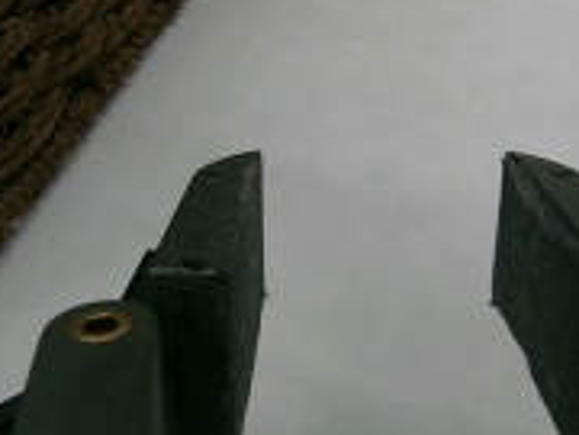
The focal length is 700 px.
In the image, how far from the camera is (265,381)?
0.142 metres

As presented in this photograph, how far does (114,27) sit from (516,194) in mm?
130

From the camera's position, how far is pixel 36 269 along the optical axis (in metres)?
0.159

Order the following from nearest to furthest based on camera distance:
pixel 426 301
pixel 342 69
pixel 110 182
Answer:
pixel 426 301 < pixel 110 182 < pixel 342 69

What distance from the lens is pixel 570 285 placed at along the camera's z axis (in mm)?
77

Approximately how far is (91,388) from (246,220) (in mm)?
33

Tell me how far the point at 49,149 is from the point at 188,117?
1.52 inches

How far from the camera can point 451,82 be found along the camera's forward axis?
201mm

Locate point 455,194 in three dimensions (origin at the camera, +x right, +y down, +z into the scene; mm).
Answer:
(42, -6, 173)

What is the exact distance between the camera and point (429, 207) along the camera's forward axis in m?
0.170

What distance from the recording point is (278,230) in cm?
16.6

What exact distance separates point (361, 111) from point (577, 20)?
0.285 feet

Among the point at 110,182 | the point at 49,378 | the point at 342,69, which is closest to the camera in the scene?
the point at 49,378

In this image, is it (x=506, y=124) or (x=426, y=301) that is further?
(x=506, y=124)

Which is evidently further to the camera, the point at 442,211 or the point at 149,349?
the point at 442,211

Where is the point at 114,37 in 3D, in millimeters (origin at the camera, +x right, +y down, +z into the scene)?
(-47, -49, 188)

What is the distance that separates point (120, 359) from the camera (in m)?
0.067

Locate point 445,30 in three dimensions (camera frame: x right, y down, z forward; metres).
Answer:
(0.050, -0.060, 0.217)

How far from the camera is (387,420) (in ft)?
0.449

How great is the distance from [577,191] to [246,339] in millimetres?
45

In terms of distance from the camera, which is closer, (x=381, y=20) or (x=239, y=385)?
(x=239, y=385)

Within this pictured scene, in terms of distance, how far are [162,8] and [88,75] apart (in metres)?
0.042

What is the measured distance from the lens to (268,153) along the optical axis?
0.182 metres
